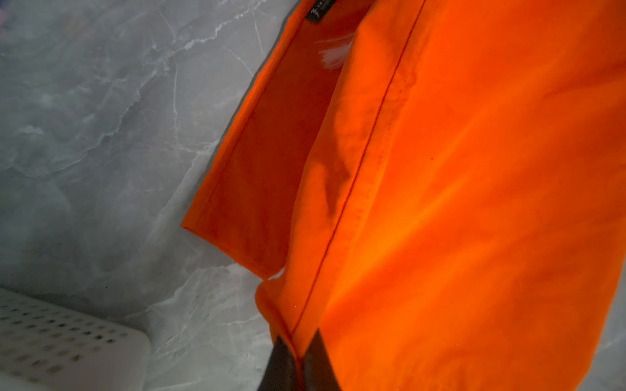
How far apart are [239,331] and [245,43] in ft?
0.819

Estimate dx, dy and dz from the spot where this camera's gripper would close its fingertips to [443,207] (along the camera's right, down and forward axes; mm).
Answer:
(95, -45, 50)

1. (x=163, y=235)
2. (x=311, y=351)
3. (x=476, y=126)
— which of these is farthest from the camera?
(x=163, y=235)

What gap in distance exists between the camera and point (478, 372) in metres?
0.146

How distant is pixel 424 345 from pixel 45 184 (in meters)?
0.352

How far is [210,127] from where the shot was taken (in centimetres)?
20.2

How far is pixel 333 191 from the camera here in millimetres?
86

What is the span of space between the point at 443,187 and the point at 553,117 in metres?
0.085

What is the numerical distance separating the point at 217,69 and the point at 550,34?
0.244 metres

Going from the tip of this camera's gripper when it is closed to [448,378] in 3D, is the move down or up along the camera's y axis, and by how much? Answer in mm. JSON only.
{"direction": "down", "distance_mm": 64}

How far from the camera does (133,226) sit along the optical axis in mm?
208

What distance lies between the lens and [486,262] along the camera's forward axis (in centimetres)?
14.5

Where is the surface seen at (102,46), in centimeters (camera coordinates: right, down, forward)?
(-18.6, -13.4, 20.5)

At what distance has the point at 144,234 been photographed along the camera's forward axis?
8.16 inches

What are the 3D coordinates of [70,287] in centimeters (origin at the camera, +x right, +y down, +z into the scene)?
(-22.3, 8.2, 21.2)

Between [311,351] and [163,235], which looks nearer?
[311,351]

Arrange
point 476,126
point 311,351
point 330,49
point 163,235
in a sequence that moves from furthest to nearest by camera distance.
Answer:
point 163,235, point 330,49, point 476,126, point 311,351

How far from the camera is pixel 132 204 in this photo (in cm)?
20.7

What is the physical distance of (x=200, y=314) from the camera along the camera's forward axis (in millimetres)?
207

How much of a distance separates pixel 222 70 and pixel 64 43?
0.510ft

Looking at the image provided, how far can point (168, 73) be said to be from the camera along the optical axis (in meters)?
0.203

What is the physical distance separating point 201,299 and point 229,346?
0.049m

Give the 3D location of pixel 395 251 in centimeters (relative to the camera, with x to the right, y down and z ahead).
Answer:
(6.1, 3.2, 13.8)

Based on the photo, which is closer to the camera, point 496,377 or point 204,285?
point 496,377

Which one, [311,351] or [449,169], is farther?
[449,169]

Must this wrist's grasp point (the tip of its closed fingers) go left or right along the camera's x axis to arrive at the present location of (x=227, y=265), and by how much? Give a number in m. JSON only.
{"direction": "left", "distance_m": 0.067}

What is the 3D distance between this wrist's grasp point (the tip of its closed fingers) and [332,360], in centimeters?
7.5
